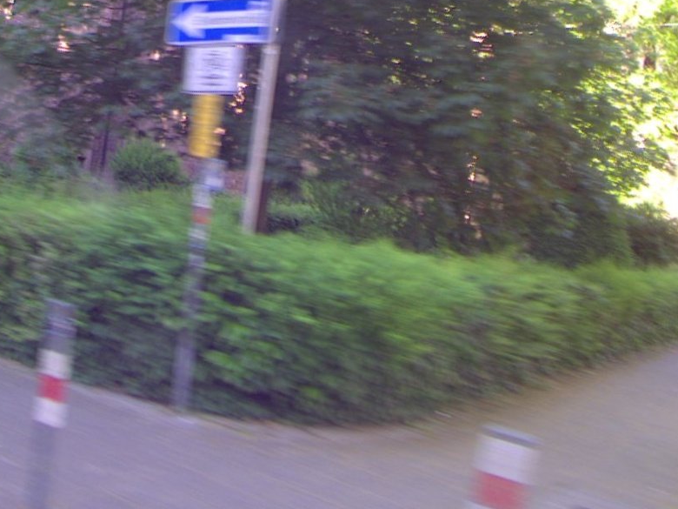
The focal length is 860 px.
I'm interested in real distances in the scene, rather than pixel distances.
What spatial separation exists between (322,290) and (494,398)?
10.5 feet

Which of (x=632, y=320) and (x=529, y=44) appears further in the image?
(x=632, y=320)

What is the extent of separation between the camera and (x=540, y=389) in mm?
9321

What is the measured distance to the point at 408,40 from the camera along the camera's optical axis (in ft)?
32.2

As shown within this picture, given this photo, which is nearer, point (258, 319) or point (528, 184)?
point (258, 319)

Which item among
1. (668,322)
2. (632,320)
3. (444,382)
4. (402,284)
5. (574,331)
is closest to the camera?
(402,284)

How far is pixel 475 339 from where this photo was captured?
7585 mm

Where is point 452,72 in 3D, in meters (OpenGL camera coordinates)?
(1.40, 2.22, -11.12)

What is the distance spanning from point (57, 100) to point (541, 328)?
602 centimetres

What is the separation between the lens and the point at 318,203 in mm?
21706

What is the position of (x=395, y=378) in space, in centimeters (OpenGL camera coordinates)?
(38, -83, -619)

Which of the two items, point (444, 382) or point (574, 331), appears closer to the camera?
point (444, 382)

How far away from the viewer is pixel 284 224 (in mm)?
24028

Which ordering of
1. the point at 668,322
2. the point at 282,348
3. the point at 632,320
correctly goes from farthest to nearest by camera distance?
1. the point at 668,322
2. the point at 632,320
3. the point at 282,348

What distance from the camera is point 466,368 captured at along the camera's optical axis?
7614 mm

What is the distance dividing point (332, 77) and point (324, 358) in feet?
15.3

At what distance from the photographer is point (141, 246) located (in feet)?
19.2

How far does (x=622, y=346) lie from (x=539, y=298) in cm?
436

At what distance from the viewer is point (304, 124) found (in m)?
9.97

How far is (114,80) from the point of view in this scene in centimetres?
1041

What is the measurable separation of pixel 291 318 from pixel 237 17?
6.24 feet

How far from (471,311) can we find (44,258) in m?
3.44

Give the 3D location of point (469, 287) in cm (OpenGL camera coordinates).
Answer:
(105, -26, -743)
